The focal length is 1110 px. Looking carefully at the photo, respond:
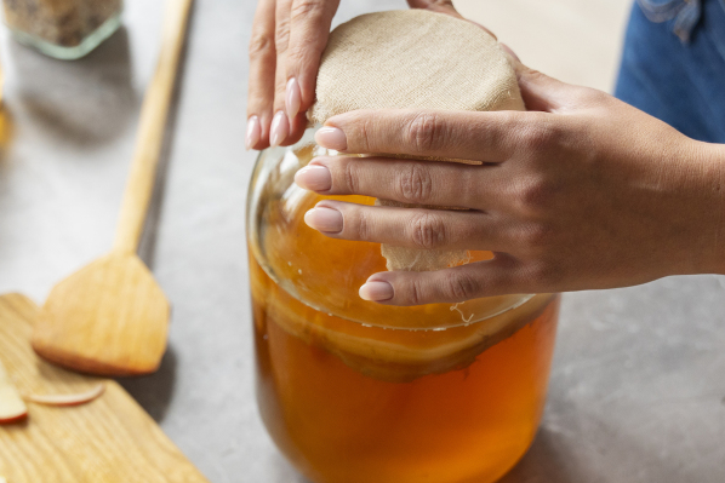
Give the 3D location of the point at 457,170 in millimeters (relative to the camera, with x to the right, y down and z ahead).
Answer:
(52, -39, 609)

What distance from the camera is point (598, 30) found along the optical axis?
9.07ft

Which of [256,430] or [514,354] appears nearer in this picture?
[514,354]

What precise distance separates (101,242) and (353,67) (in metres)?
0.43

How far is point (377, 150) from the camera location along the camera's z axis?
24.1 inches

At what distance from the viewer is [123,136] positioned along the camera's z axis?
3.62 ft

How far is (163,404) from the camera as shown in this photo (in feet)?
2.92

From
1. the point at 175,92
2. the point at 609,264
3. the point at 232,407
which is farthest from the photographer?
the point at 175,92

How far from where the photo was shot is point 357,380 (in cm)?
70

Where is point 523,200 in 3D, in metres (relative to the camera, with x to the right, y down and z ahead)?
(0.09, -0.02, 0.61)

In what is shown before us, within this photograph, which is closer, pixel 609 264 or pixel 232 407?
pixel 609 264

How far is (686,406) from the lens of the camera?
0.88 meters

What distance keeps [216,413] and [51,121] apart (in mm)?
393

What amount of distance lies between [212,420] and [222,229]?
22cm

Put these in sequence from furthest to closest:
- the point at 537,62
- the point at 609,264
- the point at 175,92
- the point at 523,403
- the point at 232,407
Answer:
the point at 537,62 → the point at 175,92 → the point at 232,407 → the point at 523,403 → the point at 609,264

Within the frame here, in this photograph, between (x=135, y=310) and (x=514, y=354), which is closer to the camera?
(x=514, y=354)

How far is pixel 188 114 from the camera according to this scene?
3.72 feet

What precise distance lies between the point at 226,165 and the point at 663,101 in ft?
1.53

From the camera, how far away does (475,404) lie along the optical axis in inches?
28.3

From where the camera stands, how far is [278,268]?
72 cm

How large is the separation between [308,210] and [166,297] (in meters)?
0.30

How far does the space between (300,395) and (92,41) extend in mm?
593

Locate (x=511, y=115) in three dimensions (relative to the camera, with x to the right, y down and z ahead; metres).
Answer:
(0.08, -0.07, 0.60)
